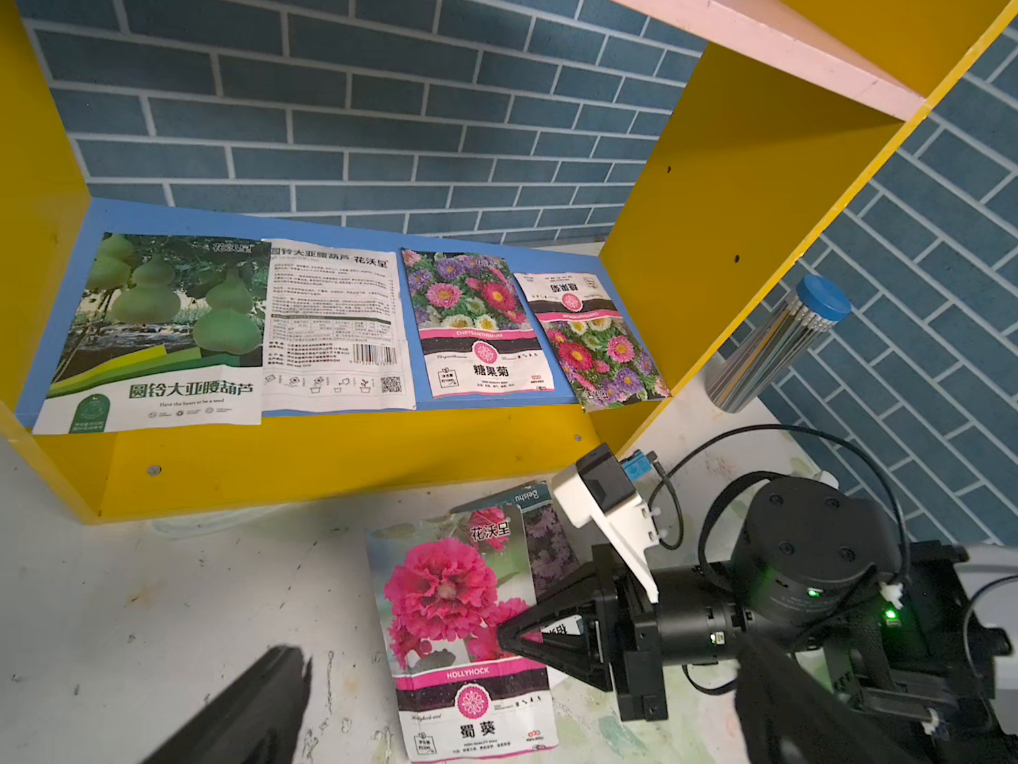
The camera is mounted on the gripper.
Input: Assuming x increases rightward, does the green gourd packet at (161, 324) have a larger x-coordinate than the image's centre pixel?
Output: no
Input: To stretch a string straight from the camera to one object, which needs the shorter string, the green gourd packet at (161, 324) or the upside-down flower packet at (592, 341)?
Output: the green gourd packet
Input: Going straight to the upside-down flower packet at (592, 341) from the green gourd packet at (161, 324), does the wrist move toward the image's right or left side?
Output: right
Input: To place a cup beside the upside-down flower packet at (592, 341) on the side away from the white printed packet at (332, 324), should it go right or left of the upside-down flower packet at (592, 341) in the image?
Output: right
